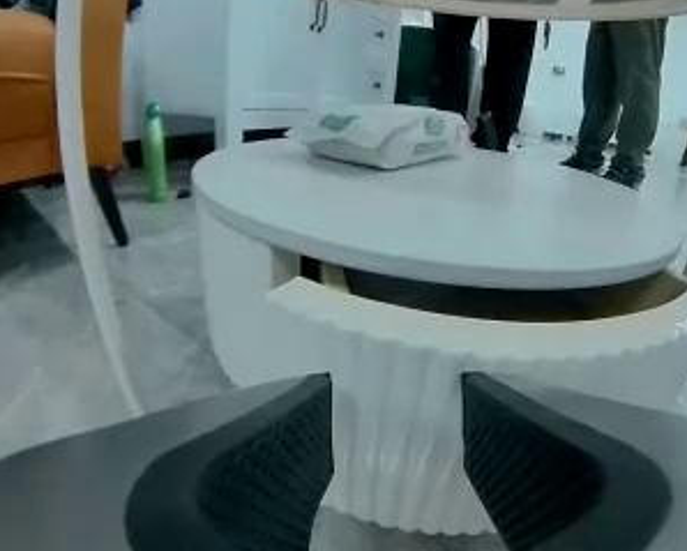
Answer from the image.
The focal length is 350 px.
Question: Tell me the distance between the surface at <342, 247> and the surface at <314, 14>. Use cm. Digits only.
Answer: 108.9

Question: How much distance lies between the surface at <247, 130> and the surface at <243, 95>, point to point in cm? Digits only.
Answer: 9.5

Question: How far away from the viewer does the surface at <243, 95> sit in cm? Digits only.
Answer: 81.8

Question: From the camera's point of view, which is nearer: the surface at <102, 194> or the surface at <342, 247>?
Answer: surface at <342, 247>

